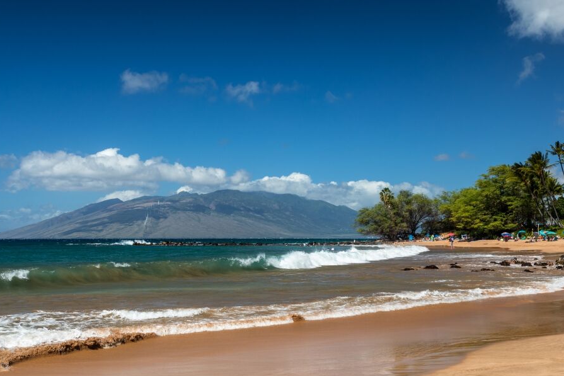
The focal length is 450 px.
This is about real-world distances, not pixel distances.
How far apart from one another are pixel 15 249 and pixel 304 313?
8315 cm

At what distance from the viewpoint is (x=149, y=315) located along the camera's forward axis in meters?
12.1

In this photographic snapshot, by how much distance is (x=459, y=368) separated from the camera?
6.62 metres

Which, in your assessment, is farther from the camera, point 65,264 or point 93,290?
point 65,264

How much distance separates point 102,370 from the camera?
7253 mm

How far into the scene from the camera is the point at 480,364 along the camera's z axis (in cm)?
680

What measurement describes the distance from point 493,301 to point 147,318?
1075cm

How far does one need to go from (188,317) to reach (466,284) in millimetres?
12956

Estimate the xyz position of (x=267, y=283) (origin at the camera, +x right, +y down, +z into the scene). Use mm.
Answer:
(-688, 4580, 21532)

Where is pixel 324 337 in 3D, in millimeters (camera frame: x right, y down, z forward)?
(901, 3187, 9586)

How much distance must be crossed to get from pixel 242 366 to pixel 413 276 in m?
18.6

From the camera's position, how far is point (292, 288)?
62.4ft

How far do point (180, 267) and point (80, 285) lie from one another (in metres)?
8.18

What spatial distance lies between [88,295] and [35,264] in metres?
23.9

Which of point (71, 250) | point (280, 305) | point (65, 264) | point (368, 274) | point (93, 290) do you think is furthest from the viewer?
point (71, 250)

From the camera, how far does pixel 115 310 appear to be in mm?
12972

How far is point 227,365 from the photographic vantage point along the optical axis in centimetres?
737

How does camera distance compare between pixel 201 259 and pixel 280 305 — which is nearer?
pixel 280 305

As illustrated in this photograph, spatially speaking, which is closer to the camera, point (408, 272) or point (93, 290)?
point (93, 290)

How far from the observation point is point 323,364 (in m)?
7.28

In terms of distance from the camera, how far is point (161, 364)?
24.7 ft

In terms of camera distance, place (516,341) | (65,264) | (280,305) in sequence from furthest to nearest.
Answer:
(65,264) → (280,305) → (516,341)

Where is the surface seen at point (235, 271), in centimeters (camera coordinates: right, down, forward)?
(-315, 568, 3058)
